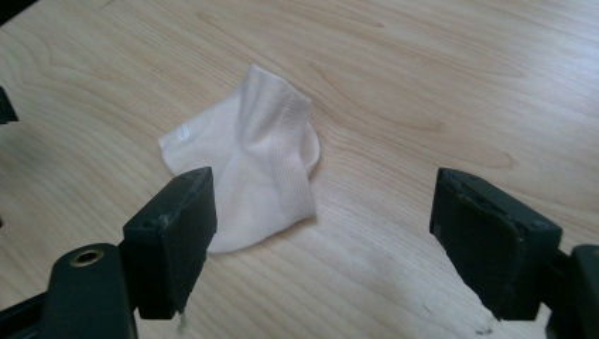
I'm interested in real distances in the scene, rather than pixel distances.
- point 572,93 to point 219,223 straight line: 8.6 in
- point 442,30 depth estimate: 8.6 in
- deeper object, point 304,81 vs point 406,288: point 304,81
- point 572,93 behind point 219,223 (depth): 1.0 in
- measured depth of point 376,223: 6.4 in
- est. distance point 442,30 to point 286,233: 7.1 in
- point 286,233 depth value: 6.5 in
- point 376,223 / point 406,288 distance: 1.3 in
